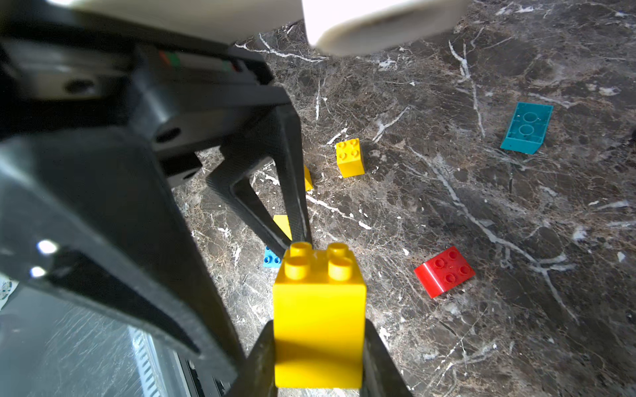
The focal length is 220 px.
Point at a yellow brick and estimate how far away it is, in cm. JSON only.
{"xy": [318, 309], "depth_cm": 7.6}
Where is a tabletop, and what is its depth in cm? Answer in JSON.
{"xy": [516, 240], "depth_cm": 23.5}
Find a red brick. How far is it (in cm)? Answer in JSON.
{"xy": [444, 271], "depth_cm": 23.2}
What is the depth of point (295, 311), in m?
0.08
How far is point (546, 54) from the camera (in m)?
0.29
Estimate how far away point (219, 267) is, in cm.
35.6
